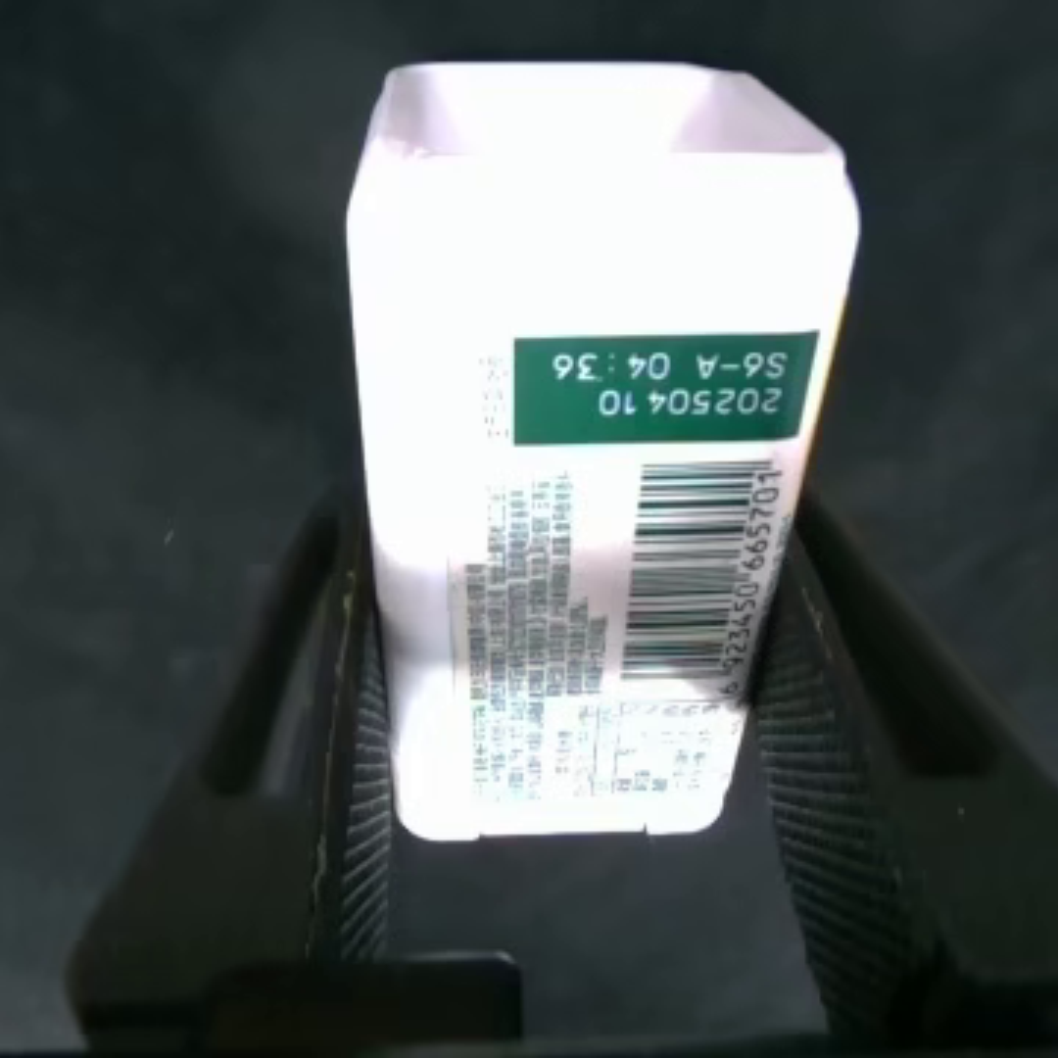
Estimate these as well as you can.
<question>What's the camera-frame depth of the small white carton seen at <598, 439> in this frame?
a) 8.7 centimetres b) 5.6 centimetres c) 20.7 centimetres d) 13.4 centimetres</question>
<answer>a)</answer>
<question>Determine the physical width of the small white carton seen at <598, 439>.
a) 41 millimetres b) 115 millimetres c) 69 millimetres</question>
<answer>a)</answer>
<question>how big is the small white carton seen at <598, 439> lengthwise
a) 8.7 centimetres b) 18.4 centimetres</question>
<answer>a)</answer>
